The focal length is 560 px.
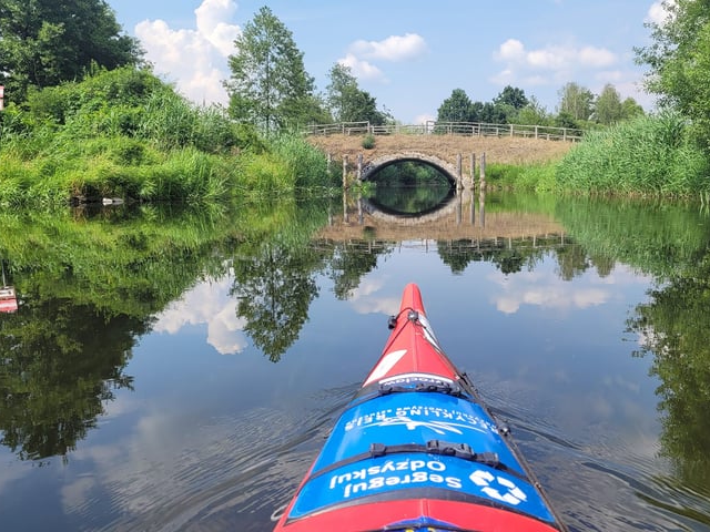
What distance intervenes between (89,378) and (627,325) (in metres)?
3.98

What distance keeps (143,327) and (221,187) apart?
13.3 m

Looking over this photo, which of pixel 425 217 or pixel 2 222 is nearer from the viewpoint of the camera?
pixel 2 222

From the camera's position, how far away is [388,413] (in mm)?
2026

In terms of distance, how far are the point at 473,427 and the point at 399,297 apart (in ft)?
12.5

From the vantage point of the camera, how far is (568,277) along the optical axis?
6.44 meters

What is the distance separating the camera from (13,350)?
3.86 metres

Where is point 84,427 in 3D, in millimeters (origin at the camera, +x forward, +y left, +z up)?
(2889, 1325, -796)

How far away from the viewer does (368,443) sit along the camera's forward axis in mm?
1814

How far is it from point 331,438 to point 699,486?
149cm

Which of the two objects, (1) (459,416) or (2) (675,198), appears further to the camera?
(2) (675,198)

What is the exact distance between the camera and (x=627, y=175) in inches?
721

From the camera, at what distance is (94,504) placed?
2.24 metres

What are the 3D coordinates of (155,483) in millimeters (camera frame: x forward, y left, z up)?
(2369, 808, -891)

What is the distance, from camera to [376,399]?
226 cm

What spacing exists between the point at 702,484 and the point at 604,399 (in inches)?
38.8

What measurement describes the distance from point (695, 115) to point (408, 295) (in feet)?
46.3

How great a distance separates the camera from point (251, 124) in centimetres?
2247

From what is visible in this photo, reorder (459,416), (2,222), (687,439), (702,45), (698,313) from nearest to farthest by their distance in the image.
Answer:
(459,416), (687,439), (698,313), (2,222), (702,45)

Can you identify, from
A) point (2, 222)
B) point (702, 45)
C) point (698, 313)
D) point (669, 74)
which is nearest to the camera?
point (698, 313)

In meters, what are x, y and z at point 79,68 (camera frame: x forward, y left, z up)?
(33.42, 15.63, 11.30)

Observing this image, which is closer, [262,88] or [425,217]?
[425,217]

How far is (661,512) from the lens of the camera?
2.01 meters
